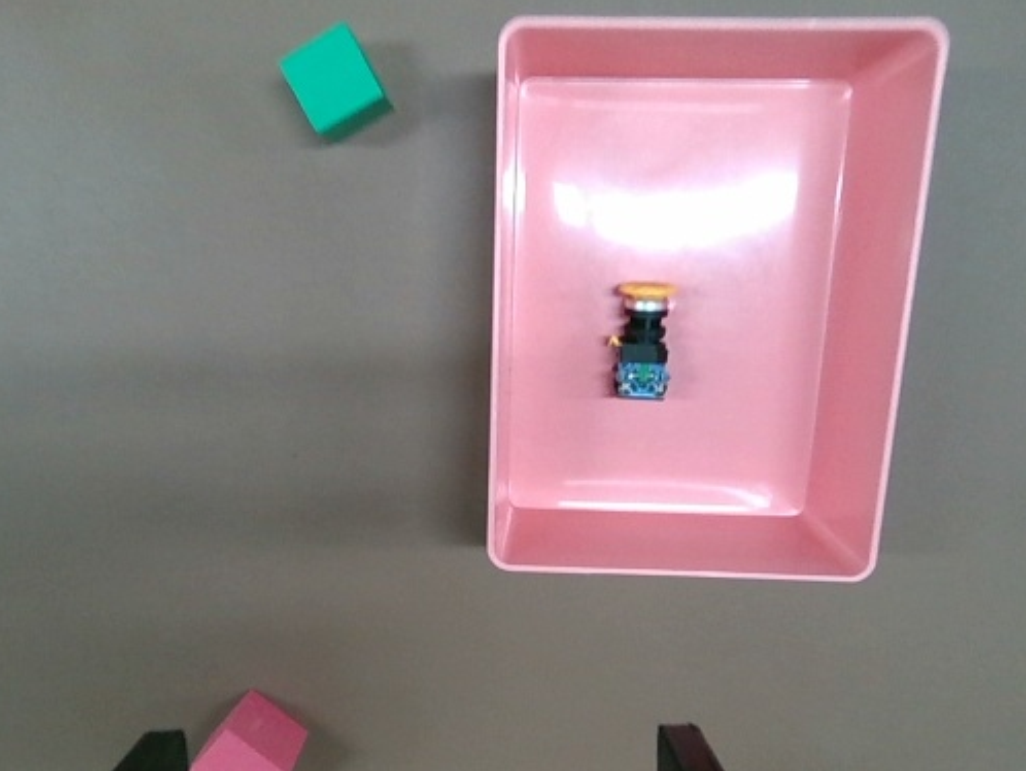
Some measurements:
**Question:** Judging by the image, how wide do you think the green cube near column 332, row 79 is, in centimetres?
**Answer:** about 5.0 cm

